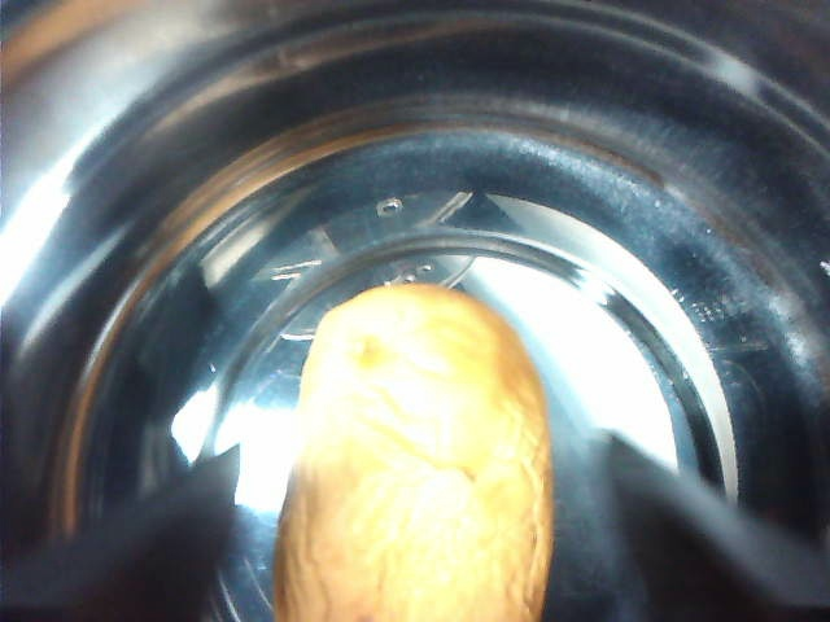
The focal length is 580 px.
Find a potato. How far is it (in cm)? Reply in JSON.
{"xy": [419, 511], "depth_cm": 8.9}
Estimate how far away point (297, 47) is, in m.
0.104
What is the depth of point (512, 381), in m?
0.101
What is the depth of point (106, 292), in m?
0.129
